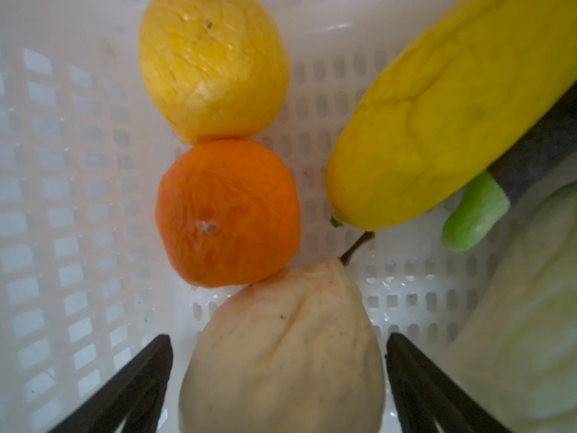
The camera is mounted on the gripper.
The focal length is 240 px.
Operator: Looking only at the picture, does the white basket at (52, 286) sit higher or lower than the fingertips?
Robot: The white basket at (52, 286) is higher in the picture.
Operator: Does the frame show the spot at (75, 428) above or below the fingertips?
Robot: The spot at (75, 428) appears below the fingertips in the frame.
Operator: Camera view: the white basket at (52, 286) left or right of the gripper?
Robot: Going by the photo, left.
